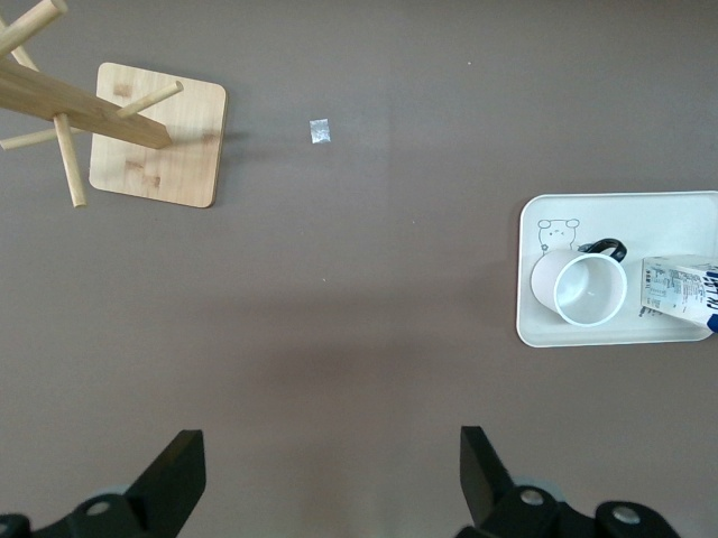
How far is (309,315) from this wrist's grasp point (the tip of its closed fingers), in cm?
45.6

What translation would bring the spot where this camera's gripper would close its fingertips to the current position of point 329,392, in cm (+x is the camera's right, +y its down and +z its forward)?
(-3.9, 11.2, 47.3)

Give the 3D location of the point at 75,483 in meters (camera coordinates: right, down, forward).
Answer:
(-0.429, 0.315, 0.645)

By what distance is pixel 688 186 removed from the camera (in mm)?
609

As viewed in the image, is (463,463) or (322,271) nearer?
(463,463)

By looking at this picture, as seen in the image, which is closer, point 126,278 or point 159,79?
point 159,79

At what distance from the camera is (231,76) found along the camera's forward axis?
55.9cm

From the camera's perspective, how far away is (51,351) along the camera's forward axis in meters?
0.610

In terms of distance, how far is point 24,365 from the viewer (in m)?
0.611

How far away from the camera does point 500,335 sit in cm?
63.3

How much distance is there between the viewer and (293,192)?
0.587 metres

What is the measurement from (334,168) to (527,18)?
0.318 meters

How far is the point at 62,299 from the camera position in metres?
0.598

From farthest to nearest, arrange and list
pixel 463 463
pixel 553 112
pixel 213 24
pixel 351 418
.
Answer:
pixel 351 418 > pixel 553 112 > pixel 213 24 > pixel 463 463

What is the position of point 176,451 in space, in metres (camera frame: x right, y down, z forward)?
(-0.057, 0.054, 0.132)

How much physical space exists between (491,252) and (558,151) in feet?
0.536

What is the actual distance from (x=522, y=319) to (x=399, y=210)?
239 mm

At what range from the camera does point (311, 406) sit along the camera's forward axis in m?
0.639

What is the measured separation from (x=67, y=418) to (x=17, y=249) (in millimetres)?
251

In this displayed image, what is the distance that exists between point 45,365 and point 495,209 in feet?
2.207

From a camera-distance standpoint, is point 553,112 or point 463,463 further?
point 553,112

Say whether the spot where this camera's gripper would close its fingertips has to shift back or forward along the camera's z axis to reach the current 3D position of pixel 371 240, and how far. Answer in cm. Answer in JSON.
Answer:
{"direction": "forward", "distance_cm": 43.8}

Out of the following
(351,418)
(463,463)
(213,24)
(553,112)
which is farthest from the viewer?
(351,418)

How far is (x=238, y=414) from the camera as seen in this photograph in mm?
637

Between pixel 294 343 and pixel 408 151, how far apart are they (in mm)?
311

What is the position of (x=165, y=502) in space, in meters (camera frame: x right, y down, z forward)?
(-0.055, 0.064, 0.120)

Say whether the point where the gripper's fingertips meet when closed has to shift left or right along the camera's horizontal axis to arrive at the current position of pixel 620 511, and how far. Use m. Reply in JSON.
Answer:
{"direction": "right", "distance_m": 0.068}
